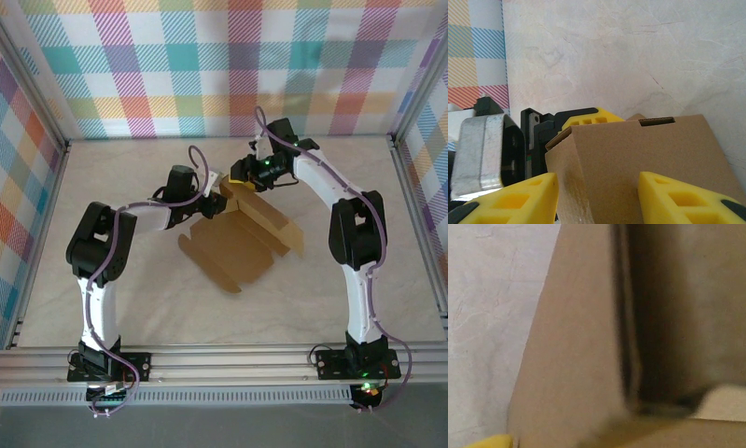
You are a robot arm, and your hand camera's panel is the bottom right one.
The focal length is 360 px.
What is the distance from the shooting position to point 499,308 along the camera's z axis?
17.5 cm

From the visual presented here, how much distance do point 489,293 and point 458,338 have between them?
0.031 metres

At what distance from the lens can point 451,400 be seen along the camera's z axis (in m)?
0.145

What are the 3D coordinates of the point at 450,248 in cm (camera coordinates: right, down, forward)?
(-7.8, -4.7, 17.9)

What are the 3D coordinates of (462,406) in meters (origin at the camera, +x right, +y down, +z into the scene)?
(-0.057, 0.030, 0.146)

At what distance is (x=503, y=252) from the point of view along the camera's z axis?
0.633 feet

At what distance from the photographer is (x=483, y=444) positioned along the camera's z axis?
0.268 ft

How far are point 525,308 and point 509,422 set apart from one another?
63 mm

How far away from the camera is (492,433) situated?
14.7cm

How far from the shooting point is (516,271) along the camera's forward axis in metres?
0.191

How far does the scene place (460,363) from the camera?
15.4 centimetres

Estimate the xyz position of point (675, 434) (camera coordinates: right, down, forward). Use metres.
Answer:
(0.038, 0.048, 0.185)

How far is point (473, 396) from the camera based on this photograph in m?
0.150

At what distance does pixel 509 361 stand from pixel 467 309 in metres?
0.034

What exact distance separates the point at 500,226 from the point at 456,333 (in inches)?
2.98

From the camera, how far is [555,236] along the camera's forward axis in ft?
0.706

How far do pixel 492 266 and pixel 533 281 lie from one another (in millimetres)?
24
